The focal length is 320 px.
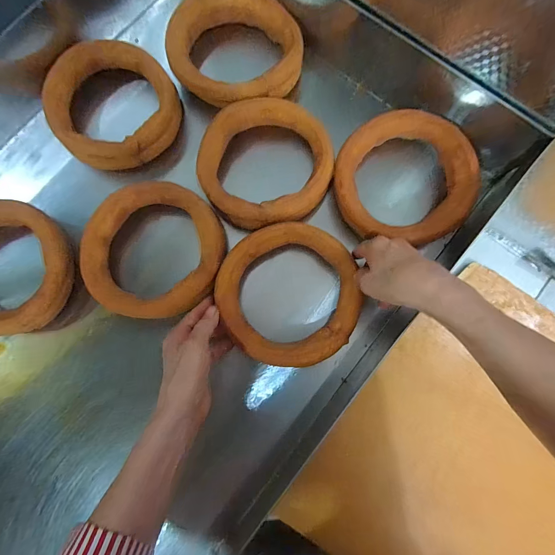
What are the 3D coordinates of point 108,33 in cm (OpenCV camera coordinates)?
(-27.2, -39.4, 51.5)

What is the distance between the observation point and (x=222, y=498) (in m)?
0.418

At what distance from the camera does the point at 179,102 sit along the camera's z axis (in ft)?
1.589

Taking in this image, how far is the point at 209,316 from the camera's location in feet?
1.167

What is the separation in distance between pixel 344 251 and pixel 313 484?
0.341 metres

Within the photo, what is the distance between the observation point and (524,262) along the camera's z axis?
0.556 m

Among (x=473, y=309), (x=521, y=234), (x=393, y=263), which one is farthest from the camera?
(x=521, y=234)

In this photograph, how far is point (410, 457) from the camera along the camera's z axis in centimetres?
47.9

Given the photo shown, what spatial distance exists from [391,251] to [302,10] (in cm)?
41.5

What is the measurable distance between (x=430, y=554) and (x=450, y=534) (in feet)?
0.139

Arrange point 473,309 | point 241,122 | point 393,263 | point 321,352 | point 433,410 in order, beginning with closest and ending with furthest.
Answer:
point 473,309
point 393,263
point 321,352
point 241,122
point 433,410

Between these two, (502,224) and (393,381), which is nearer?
(393,381)

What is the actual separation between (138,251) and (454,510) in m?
0.621

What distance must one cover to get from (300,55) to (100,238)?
0.391 meters

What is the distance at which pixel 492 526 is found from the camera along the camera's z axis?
485mm

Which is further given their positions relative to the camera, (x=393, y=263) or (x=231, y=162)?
(x=231, y=162)

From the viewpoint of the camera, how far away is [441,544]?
0.473 meters

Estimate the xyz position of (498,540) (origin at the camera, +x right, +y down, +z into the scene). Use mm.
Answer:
(338, 402, 488)

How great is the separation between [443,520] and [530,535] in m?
0.137

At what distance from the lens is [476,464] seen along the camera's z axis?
49.4 cm

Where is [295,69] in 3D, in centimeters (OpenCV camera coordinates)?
(2.6, -31.0, 47.4)

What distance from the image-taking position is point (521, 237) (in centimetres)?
54.6
